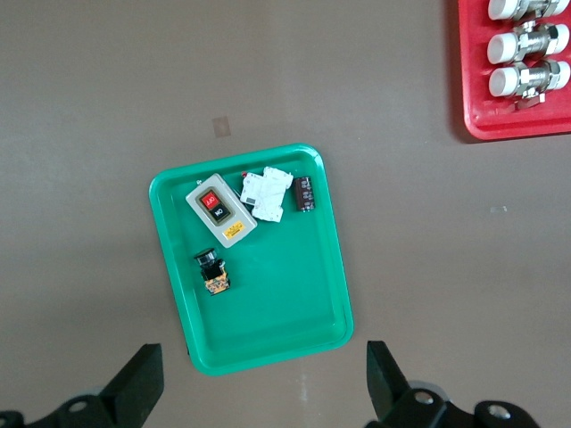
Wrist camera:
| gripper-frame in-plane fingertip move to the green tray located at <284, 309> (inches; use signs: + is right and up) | 0.1, -4.9 |
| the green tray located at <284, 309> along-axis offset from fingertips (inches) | 15.5 |
